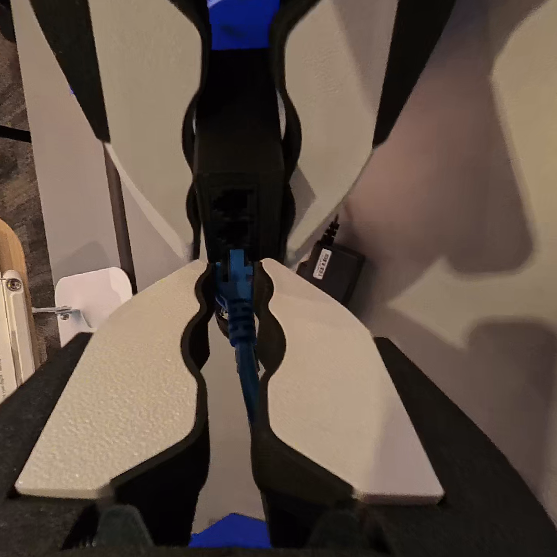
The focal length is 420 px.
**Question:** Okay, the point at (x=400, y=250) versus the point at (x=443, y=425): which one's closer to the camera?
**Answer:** The point at (x=443, y=425).

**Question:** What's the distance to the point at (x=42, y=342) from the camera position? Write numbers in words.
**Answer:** One hundred ninety-two centimetres.

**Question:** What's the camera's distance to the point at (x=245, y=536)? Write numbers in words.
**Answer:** Thirty-six centimetres.

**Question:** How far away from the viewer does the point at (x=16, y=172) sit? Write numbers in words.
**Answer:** One hundred ninety-two centimetres.

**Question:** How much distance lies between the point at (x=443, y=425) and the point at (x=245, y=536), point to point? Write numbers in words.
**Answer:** Thirty-five centimetres.

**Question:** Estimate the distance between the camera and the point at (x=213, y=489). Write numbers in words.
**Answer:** Forty-three centimetres.

